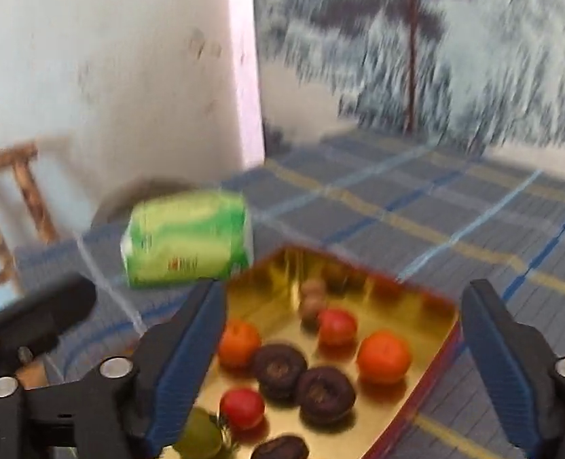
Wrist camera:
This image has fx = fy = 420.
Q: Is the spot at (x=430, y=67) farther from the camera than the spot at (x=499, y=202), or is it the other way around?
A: spot at (x=430, y=67)
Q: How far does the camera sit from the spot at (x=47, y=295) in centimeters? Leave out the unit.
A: 11.5
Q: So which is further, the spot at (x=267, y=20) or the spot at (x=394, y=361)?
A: spot at (x=267, y=20)
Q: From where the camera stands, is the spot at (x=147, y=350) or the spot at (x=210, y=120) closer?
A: spot at (x=147, y=350)
